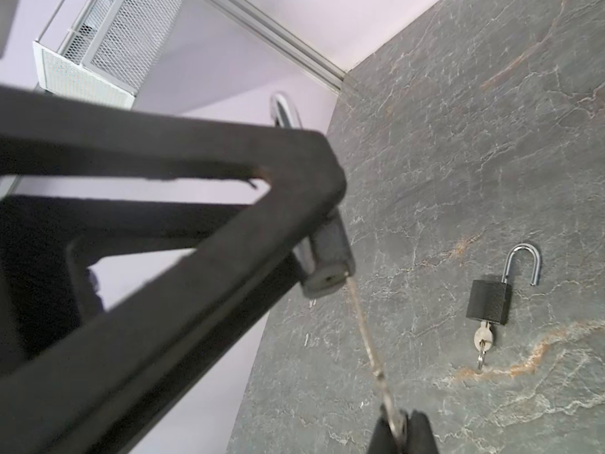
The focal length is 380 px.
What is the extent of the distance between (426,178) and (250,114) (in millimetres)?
455

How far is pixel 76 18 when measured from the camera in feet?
2.14

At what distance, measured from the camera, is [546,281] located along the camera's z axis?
0.746 ft

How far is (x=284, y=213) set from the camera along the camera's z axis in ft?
0.26

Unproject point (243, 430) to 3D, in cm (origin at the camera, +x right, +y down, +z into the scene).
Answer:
(-7.8, 27.9, 60.1)

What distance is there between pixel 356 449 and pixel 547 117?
326mm

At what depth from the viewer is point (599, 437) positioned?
17.3cm

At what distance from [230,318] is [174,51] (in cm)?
71.0

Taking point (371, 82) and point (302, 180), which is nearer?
point (302, 180)

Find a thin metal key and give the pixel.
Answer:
(367, 345)

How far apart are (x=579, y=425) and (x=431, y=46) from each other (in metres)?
0.45

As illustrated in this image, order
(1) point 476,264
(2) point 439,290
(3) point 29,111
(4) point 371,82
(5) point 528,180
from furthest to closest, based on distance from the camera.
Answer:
(4) point 371,82, (2) point 439,290, (1) point 476,264, (5) point 528,180, (3) point 29,111

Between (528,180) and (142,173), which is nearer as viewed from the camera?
(142,173)

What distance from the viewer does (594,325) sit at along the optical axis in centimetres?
19.1

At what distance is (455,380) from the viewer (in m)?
0.27

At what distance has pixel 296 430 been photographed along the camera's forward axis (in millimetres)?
465

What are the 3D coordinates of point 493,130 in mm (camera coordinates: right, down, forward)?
(180, -87, 324)

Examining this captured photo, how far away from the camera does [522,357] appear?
22.7 centimetres
